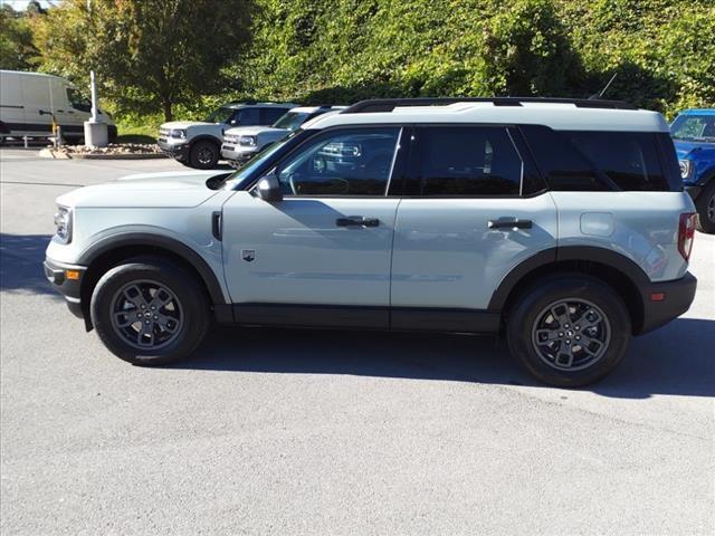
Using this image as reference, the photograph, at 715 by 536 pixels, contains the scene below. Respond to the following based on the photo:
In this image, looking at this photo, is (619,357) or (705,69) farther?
(705,69)

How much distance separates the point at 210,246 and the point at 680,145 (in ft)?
27.1

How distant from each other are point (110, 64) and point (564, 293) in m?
20.2

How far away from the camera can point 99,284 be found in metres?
4.67

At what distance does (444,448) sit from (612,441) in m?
0.97

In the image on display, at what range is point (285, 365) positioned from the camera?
15.8ft

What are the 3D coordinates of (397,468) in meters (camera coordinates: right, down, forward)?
(0.21, 1.04, 3.44)

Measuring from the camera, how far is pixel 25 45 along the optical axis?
129 feet

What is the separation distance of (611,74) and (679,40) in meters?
1.90

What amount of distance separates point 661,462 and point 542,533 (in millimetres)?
1012

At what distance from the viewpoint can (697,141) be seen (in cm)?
1048

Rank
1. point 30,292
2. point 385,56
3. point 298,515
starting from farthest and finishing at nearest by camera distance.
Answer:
point 385,56
point 30,292
point 298,515

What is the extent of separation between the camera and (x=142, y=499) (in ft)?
10.3

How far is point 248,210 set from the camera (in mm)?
4504

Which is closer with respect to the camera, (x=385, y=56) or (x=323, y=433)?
(x=323, y=433)

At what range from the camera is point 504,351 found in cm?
522

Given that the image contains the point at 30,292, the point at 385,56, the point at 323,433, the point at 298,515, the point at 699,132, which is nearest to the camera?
the point at 298,515

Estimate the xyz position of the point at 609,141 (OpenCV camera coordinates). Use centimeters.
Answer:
(167, -84, 439)

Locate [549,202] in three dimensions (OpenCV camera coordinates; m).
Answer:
(1.25, -0.43, 4.34)

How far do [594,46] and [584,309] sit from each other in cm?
1841

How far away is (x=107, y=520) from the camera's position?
299 centimetres

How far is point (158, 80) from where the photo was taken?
22156mm

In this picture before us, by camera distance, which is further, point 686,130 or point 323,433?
point 686,130
